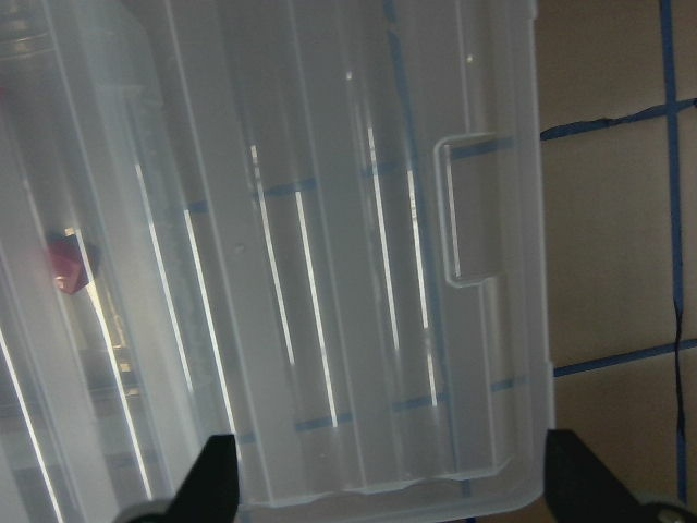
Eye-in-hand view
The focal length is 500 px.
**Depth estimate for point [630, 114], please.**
about 46 centimetres

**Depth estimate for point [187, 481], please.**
about 12 centimetres

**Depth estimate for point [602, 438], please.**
about 54 centimetres

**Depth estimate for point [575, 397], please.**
about 53 centimetres

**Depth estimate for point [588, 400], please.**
about 53 centimetres

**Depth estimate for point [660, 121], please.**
about 46 centimetres

